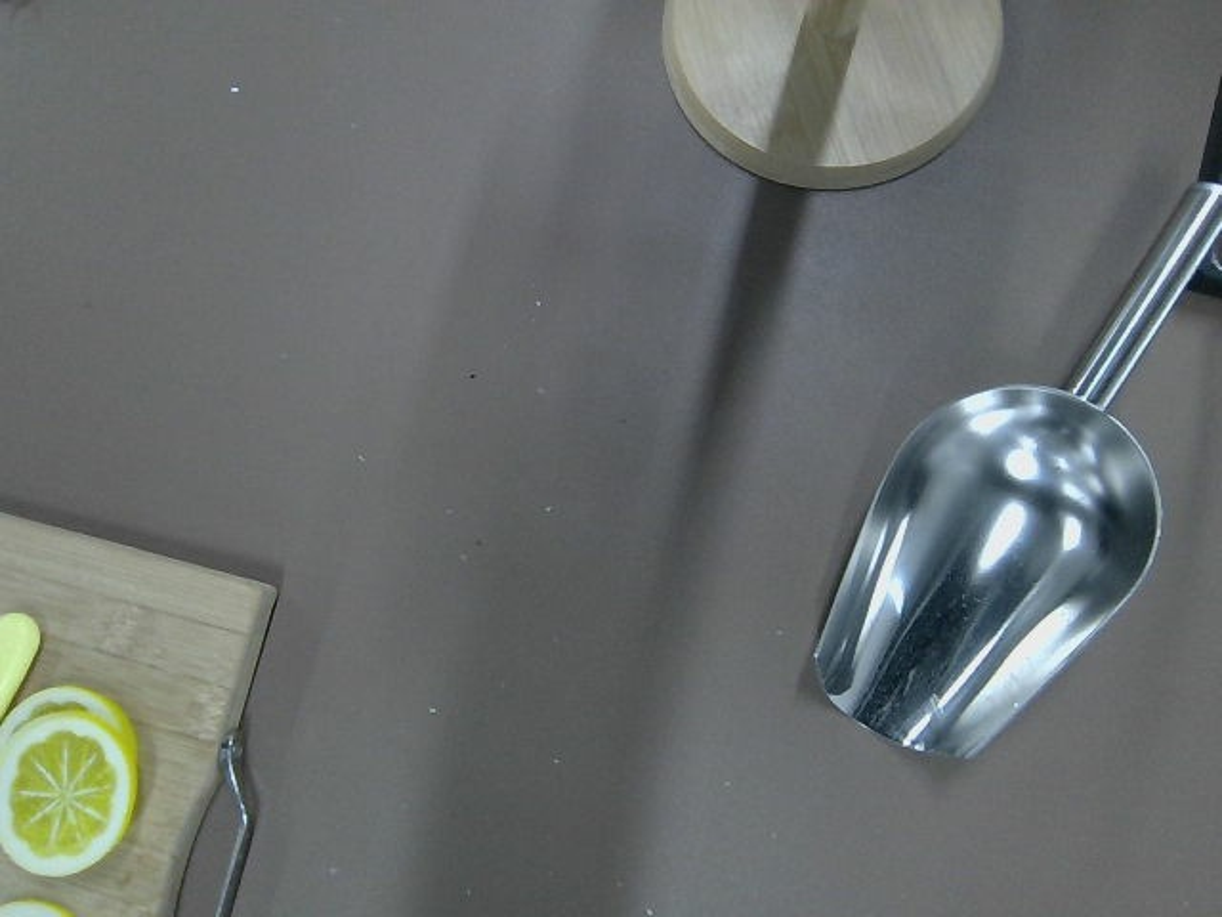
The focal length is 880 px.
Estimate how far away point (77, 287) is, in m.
0.409
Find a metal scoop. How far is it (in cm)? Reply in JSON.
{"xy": [1007, 535], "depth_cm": 33.8}
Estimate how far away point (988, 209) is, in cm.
38.6
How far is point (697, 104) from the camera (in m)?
0.392
